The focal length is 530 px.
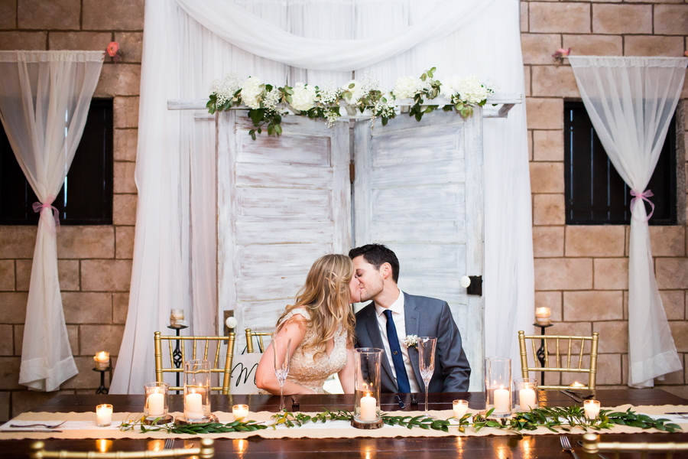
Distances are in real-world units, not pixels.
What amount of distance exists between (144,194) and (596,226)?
11.1ft

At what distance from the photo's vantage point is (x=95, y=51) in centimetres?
391

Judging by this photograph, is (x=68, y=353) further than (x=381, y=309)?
Yes

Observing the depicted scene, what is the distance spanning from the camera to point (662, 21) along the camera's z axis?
13.6 ft

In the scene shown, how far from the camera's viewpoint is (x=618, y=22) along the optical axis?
4137 mm

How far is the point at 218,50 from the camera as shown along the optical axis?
12.5ft

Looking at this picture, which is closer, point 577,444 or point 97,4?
point 577,444

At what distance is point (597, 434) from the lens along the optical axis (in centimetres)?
158

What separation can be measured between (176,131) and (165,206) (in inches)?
21.2

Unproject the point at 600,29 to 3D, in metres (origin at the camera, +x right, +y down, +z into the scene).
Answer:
(2.01, -1.56, 4.13)

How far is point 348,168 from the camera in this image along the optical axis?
11.7ft

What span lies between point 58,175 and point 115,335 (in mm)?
1240

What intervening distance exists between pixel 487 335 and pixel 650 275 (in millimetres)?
1351

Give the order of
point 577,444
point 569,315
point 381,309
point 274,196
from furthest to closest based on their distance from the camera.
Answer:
point 569,315
point 274,196
point 381,309
point 577,444

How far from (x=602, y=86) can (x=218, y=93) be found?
113 inches

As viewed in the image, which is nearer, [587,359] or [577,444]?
[577,444]

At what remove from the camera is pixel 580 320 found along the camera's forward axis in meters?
4.09

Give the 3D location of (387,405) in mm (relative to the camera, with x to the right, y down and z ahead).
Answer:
(155, 628, 1889)

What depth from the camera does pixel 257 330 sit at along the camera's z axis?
3416mm

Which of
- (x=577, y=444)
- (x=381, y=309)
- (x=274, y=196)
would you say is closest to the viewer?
(x=577, y=444)

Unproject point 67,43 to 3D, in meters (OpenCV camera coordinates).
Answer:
(-2.07, -1.39, 3.96)

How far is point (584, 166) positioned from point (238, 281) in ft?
9.47

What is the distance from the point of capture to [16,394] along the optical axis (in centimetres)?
389
